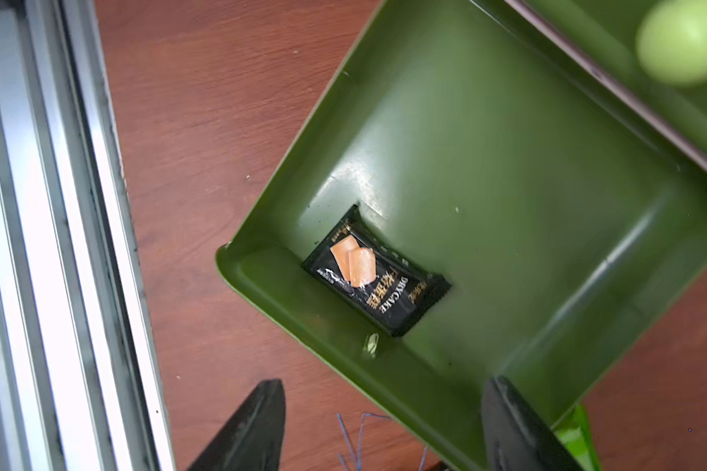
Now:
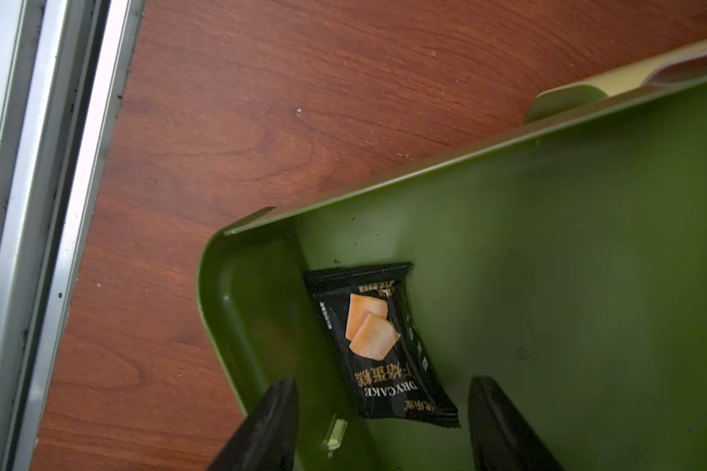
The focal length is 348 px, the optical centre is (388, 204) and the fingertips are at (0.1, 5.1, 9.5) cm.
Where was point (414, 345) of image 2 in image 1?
[390, 254]
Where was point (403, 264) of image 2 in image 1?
[351, 209]
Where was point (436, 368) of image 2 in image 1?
[415, 261]
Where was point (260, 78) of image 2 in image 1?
[214, 173]
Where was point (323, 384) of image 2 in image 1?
[352, 326]
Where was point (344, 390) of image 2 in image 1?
[370, 324]
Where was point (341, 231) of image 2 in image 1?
[304, 221]
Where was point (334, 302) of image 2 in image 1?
[324, 262]
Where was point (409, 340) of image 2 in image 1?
[384, 253]
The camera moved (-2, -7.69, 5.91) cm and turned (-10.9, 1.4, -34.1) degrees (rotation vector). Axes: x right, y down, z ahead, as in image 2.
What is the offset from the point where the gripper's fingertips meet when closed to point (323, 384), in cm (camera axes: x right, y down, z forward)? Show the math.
Same point in image 1: (352, 326)
Lens distortion: small
Without the rotation = (352, 326) rotated by (10.9, -1.4, 34.1) degrees = (304, 218)
Shift in y = 218 - 384 = -166 px
Pixels from centre = 218 - 204 = 14 px
Depth = (focal length * move down - pixels from centre * move ahead) / shift = (348 * (-7.69) - 14 * 5.91) / (-166) = (-2676.12 - 82.74) / (-166) = -2758.86 / (-166) = 16.6 cm
Right of the camera ~ -3.1 cm
Down from the camera ~ 8.0 cm
Offset = (right, down, depth) - fingertips = (-3.1, 8.0, 16.6) - (0.1, 5.1, 9.5) = (-3.2, 2.9, 7.1) cm
Between the fingers? no
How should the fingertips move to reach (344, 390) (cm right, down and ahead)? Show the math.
Same point in image 1: (370, 324)
Lens distortion: small
Without the rotation = (370, 324) rotated by (10.9, -1.4, 34.1) degrees = (320, 226)
Shift in y = 226 - 390 = -164 px
Pixels from centre = 226 - 204 = 22 px
Depth = (focal length * move down - pixels from centre * move ahead) / shift = (348 * (-7.69) - 22 * 5.91) / (-164) = (-2676.12 - 130.02) / (-164) = -2806.14 / (-164) = 17.1 cm
Right of the camera ~ -2.1 cm
Down from the camera ~ 8.5 cm
Offset = (right, down, depth) - fingertips = (-2.1, 8.5, 17.1) - (0.1, 5.1, 9.5) = (-2.2, 3.4, 7.6) cm
Between the fingers? no
